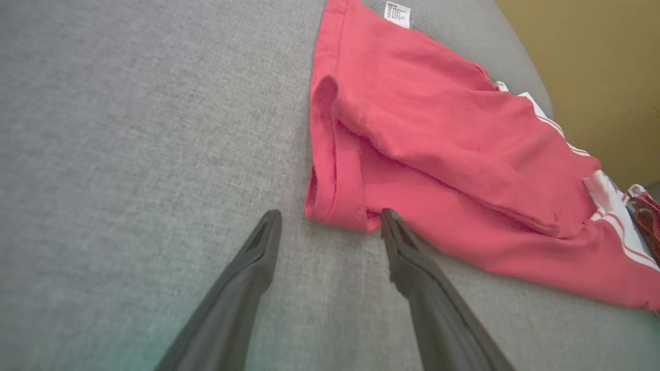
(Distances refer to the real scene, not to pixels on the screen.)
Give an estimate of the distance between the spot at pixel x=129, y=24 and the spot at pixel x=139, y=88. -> 0.040 metres
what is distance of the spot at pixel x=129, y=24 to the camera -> 0.111 metres
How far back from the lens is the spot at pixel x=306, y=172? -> 0.118 metres
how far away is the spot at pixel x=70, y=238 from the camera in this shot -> 0.073 metres
